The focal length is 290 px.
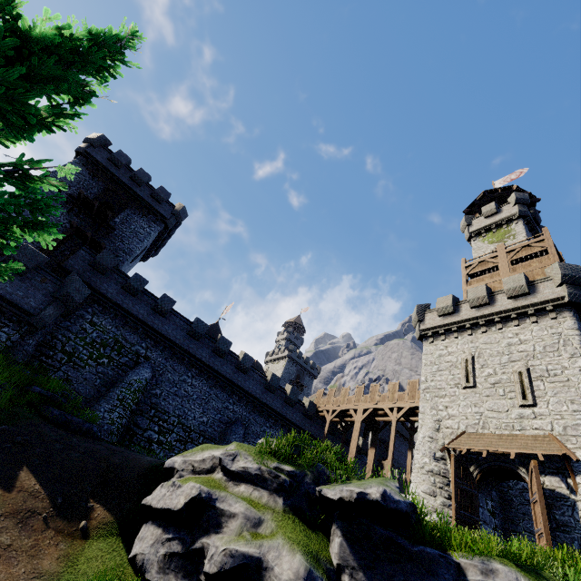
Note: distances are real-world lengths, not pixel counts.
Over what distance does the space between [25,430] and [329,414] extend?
25712mm

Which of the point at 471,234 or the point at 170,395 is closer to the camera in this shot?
the point at 170,395

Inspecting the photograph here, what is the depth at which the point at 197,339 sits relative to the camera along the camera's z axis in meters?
27.7

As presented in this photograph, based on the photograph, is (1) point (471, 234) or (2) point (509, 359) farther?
(1) point (471, 234)

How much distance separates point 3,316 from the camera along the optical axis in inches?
711

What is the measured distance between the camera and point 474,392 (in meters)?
19.2

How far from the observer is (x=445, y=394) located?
20500 mm

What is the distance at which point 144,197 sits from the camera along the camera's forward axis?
3122 cm

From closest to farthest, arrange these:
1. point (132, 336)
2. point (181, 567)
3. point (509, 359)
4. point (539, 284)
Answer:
1. point (181, 567)
2. point (509, 359)
3. point (539, 284)
4. point (132, 336)

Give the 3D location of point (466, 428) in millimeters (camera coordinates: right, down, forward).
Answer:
(10969, 8588, 18141)

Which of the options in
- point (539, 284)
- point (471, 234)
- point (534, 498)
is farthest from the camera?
point (471, 234)

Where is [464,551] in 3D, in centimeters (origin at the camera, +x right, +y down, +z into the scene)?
(538, 807, 898)

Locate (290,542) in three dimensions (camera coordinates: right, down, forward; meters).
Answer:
(-0.01, 7.07, 8.15)

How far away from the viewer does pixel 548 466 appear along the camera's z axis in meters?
14.4

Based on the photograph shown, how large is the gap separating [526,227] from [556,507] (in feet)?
86.6

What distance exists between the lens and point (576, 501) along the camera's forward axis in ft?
42.5

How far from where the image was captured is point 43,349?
825 inches

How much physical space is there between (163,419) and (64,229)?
18936mm

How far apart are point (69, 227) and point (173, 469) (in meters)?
24.8

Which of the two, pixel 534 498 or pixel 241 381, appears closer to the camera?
pixel 534 498

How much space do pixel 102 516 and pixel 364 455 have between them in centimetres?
3246

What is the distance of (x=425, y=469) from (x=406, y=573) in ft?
37.8

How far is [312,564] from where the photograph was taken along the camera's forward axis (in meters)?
7.76
